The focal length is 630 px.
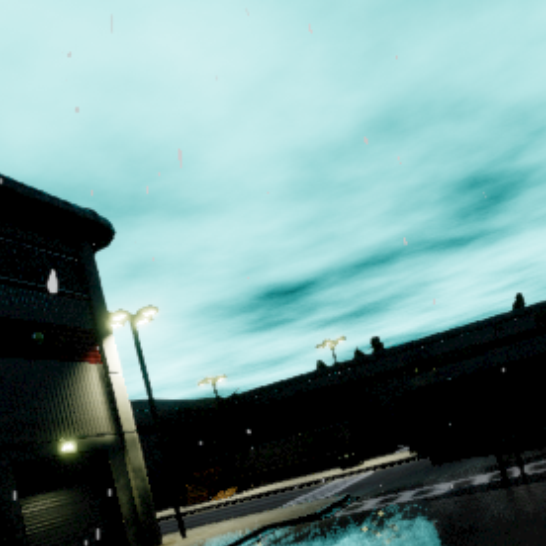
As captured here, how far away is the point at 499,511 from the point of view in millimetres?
14433

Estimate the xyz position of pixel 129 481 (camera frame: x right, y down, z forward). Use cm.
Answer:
(-585, 861, 2487)

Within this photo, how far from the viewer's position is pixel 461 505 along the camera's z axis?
16.8 m

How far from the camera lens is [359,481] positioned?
3480 centimetres

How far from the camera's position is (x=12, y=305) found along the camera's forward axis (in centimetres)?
2294

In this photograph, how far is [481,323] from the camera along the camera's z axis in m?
67.6

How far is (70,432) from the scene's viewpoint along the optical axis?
75.2 ft

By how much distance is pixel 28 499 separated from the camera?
801 inches

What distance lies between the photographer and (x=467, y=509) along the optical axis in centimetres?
1589

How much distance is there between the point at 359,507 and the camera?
74.0 ft
